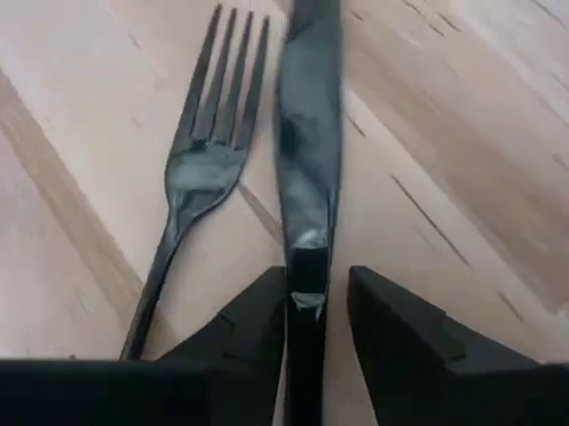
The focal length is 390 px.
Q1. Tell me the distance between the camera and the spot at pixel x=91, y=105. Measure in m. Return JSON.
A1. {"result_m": 0.123}

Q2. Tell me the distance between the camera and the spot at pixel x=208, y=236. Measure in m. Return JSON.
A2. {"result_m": 0.114}

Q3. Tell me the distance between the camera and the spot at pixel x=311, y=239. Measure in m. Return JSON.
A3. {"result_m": 0.105}

